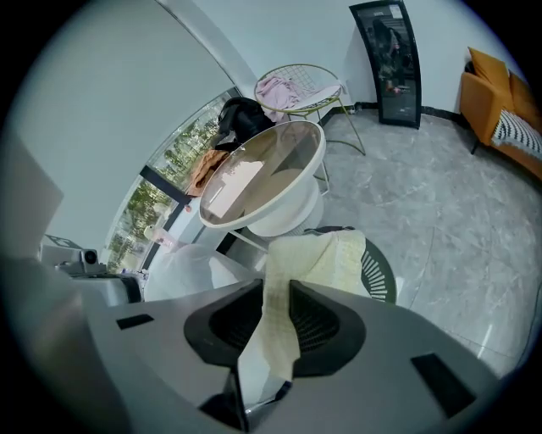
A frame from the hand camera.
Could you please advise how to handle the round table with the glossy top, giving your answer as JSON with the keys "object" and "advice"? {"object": "round table", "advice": "Avoid knocking or scratching the glossy top, and clear anything off it before moving it."}
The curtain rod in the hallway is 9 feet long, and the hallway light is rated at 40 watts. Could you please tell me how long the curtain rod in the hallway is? 9 feet
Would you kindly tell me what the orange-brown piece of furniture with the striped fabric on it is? It is a sofa or padded armchair.
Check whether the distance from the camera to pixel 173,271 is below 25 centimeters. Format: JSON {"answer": false}
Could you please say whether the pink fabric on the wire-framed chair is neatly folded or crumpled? Crumpled
